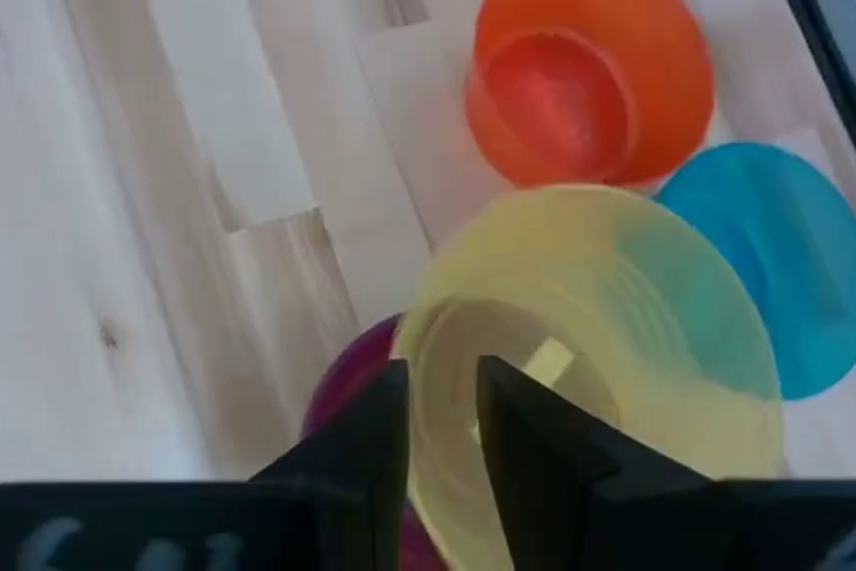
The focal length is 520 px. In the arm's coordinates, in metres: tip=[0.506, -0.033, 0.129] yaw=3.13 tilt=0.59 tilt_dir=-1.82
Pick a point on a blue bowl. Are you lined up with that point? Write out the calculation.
Blue bowl: at (756, 199)
Where the gripper would land: (372, 395)
Offset right in the image ≈ 0.204 m
Offset up in the image ≈ 0.103 m
Image right, in the arm's axes = (cos(yaw), sin(yaw)) = (cos(3.13), sin(3.13)) = (-1.000, 0.012)
Image up, in the arm's axes = (-sin(yaw), cos(yaw)) = (-0.012, -1.000)
Move = offset right * image right + offset up * image up = 0.204 * (-1.000, 0.012) + 0.103 * (-0.012, -1.000) = (-0.205, -0.101) m
Goal = tip + move = (0.506, -0.033) + (-0.205, -0.101) = (0.301, -0.134) m
Length of the move = sqrt((-0.205)^2 + (-0.101)^2) = 0.229 m
Lined up (within 0.02 m)? 0.229 >= 0.02, so no
